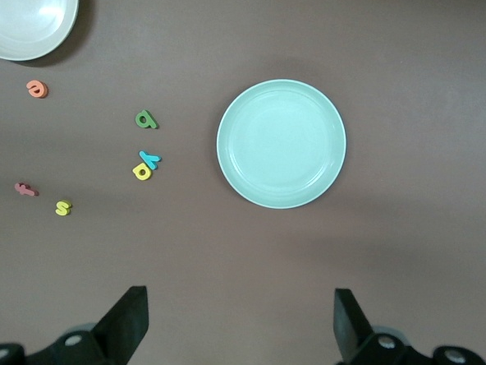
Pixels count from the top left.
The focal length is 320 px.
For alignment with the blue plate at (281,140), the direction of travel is right.
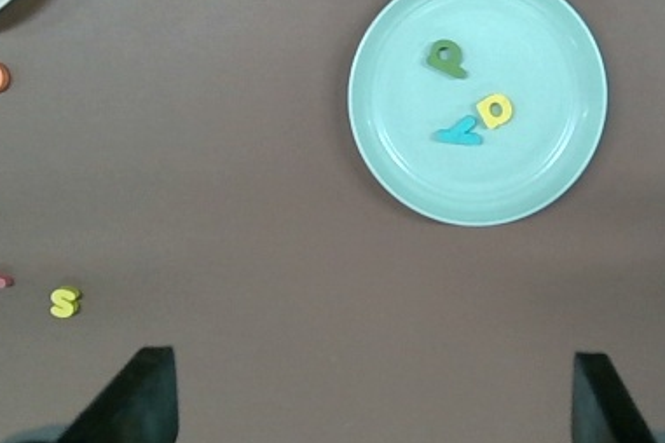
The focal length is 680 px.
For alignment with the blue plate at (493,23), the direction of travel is right.
